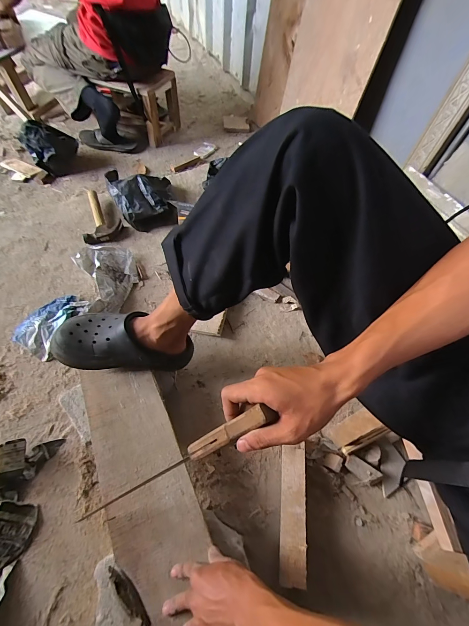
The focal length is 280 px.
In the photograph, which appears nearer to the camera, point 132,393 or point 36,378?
point 132,393

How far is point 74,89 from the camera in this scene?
101.1 centimetres

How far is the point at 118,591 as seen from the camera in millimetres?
427

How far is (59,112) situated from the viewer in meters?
1.269

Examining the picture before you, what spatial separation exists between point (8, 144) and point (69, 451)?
130.3 centimetres

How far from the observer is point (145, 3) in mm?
990

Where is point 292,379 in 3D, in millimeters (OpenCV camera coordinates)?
(59, 68, 282)

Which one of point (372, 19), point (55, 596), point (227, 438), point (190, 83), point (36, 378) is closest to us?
point (227, 438)

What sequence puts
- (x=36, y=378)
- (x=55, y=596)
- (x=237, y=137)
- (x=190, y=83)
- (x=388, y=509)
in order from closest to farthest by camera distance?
(x=55, y=596), (x=388, y=509), (x=36, y=378), (x=237, y=137), (x=190, y=83)

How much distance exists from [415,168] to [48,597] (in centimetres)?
129.8

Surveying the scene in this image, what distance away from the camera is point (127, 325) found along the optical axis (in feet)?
1.776

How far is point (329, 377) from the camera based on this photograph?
0.917ft

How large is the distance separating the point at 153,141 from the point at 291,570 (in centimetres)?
149.4

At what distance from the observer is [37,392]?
0.649 metres

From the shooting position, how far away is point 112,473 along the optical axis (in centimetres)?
50.0

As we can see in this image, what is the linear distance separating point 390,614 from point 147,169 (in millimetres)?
1427

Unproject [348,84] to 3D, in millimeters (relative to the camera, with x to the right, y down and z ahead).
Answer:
(352, -704, 859)

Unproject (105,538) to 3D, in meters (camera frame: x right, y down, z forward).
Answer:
(-0.243, 0.422, 0.523)

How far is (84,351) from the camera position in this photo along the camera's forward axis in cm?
53.2

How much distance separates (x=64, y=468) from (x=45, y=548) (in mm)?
129

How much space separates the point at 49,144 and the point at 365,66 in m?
1.069

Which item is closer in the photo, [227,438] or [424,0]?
[227,438]

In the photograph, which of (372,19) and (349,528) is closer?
(349,528)
